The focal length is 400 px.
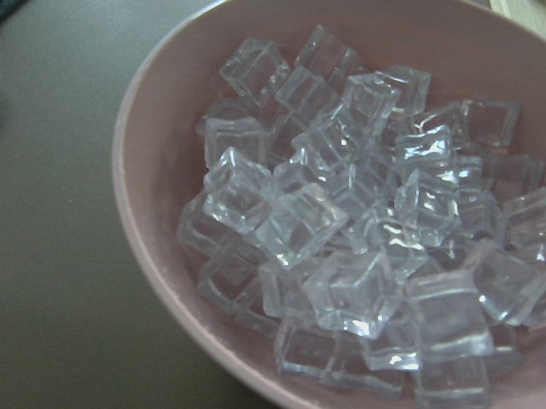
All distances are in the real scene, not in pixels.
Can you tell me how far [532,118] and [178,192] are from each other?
0.176 m

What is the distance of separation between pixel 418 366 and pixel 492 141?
0.131 metres

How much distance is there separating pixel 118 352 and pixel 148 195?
0.292 ft

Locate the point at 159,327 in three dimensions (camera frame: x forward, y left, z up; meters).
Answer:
(0.192, 0.055, -0.059)

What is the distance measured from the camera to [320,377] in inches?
5.42

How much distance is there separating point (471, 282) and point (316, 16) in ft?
0.487

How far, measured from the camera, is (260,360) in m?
0.125

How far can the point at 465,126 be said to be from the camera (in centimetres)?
21.0

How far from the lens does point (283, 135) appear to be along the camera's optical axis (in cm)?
19.9

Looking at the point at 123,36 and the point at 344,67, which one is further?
the point at 123,36

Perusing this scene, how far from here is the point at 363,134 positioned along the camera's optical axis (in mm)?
198

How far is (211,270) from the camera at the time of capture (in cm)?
15.7

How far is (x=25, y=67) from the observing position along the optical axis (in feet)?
0.910

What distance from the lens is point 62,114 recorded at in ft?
0.845

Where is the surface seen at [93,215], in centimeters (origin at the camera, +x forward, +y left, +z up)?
(22.1, 10.0, -0.5)

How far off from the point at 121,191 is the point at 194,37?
90 millimetres

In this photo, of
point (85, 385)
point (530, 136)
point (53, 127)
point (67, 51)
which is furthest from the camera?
point (67, 51)

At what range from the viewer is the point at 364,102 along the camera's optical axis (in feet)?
0.668

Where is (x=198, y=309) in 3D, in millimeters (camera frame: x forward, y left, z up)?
(121, 23, -31)

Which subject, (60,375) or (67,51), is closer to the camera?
(60,375)

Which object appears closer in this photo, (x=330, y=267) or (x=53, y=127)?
(x=330, y=267)

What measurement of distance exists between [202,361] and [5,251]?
119mm

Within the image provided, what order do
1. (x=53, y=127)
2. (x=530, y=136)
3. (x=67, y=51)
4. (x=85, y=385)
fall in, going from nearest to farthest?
(x=85, y=385)
(x=530, y=136)
(x=53, y=127)
(x=67, y=51)
